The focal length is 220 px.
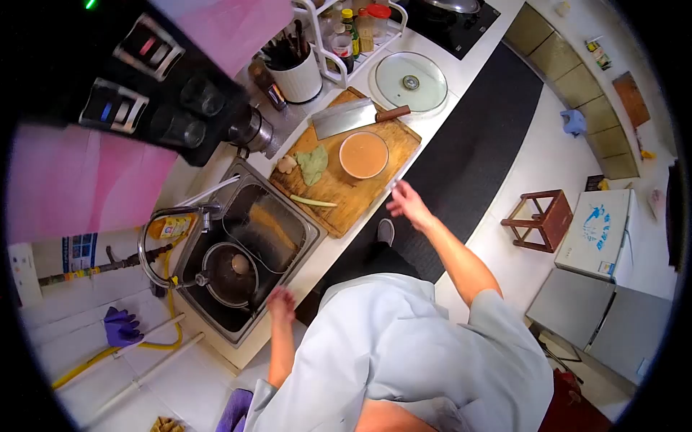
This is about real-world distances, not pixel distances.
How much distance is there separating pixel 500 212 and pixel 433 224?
1328 mm

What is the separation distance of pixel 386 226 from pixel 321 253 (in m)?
0.82

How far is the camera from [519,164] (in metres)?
1.33

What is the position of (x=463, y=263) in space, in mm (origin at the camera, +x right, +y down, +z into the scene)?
(264, 106, 436)

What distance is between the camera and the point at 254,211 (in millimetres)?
798

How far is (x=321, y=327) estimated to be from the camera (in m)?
0.38

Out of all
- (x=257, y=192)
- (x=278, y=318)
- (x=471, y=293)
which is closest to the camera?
(x=471, y=293)

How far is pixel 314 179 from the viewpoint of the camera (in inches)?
26.42

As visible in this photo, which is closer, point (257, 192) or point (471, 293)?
point (471, 293)

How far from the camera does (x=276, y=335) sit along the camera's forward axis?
50.3 cm

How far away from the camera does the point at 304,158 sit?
67.4 centimetres

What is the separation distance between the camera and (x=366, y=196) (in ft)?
2.21

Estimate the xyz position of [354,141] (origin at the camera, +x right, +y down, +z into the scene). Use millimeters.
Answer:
(30, -220, 627)

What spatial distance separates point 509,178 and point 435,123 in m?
1.17

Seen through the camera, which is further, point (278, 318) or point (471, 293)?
point (278, 318)

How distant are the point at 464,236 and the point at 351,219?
1.15 meters

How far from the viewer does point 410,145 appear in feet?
2.20

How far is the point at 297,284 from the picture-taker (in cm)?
71.4

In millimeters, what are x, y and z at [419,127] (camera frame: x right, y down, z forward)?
(255, -303, 689)

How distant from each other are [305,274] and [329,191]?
28.5cm

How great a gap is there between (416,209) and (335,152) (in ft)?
1.04

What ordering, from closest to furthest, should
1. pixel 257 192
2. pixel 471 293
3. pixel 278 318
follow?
pixel 471 293, pixel 278 318, pixel 257 192
